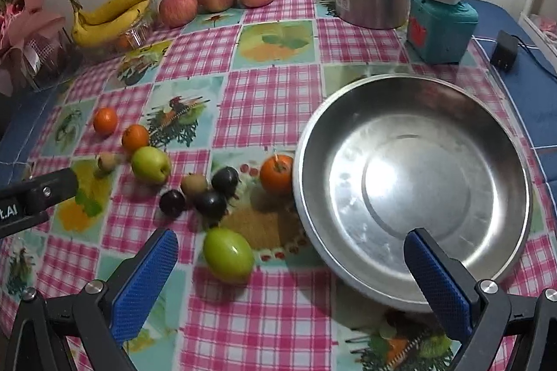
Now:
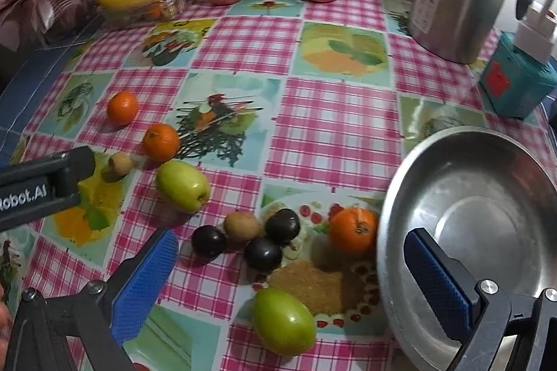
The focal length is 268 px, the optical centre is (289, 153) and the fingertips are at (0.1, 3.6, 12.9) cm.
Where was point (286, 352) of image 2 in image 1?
[233, 281]
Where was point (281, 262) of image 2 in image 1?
[227, 209]
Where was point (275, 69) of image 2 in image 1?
[219, 69]
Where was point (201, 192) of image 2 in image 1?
[162, 165]
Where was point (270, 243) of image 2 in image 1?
[216, 194]
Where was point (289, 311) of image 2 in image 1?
[231, 244]
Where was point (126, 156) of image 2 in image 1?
[111, 156]
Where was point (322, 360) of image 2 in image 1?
[269, 291]
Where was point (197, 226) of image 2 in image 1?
[164, 193]
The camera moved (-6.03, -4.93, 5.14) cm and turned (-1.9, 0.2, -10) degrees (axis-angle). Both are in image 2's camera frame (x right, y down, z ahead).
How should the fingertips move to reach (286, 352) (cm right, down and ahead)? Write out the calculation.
In image 1: (233, 281)
Lens distortion: too large to triangulate
Depth by eye ≈ 13.7 cm
Right of the camera ≈ -0.2 cm
Down from the camera ≈ 12.8 cm
From the fingertips = (right, down, depth) - fingertips = (-0.2, 12.8, 13.7) - (0.1, 3.6, 12.9) = (-0.3, 9.2, 0.8) cm
Between the fingers? no
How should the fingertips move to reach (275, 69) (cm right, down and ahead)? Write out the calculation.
In image 1: (219, 69)
Lens distortion: too large to triangulate
Depth by eye ≈ 29.8 cm
Right of the camera ≈ -1.6 cm
Down from the camera ≈ -9.6 cm
From the fingertips = (right, down, depth) - fingertips = (-1.6, -9.6, 29.8) - (0.1, 3.6, 12.9) = (-1.7, -13.2, 16.9) cm
Between the fingers? no
